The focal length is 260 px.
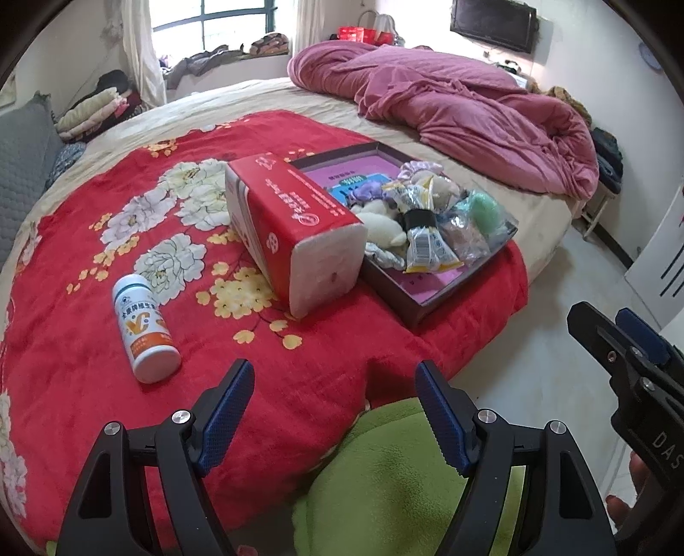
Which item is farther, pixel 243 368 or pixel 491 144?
pixel 491 144

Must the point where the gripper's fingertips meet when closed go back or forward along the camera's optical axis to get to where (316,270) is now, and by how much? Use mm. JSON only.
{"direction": "forward", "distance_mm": 82}

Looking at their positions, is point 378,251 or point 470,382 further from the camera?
point 470,382

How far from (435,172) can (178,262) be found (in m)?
0.345

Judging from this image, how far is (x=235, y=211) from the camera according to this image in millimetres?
270

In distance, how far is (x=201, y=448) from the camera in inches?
2.44

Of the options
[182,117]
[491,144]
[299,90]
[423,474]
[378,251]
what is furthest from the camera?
[299,90]

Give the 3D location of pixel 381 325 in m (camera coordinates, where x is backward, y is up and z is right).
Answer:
(-0.232, -0.029, 0.039)

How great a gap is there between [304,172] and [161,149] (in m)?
0.424

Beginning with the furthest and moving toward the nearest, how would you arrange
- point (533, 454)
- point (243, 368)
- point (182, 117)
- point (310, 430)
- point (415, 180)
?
1. point (182, 117)
2. point (415, 180)
3. point (310, 430)
4. point (243, 368)
5. point (533, 454)

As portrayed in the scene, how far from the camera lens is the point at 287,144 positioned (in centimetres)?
49.8

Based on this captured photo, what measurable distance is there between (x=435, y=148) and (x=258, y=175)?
1.576 ft

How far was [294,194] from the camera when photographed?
0.739 ft

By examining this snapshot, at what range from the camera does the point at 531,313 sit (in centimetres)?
83.9

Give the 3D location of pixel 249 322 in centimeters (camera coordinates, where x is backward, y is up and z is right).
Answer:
(-23.4, -2.7, -8.1)

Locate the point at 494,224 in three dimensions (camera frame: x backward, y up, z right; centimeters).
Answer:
(-28.0, 8.4, 19.6)

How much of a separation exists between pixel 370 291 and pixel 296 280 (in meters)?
0.087

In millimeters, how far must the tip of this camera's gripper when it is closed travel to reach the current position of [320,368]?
66

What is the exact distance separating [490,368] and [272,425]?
30.33 inches

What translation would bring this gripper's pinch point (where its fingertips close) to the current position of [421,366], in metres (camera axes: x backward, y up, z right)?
(0.021, 0.002, 0.037)

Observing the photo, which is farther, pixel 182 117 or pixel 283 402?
pixel 182 117

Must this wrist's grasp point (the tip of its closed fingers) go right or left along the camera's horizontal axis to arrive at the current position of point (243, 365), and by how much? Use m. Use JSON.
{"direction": "left", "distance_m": 0.041}

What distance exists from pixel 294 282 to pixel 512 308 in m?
0.281

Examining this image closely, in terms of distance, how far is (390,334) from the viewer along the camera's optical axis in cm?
22.4

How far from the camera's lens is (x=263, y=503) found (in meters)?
0.161

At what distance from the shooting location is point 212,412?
2.98 inches

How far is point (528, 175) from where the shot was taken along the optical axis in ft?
1.433
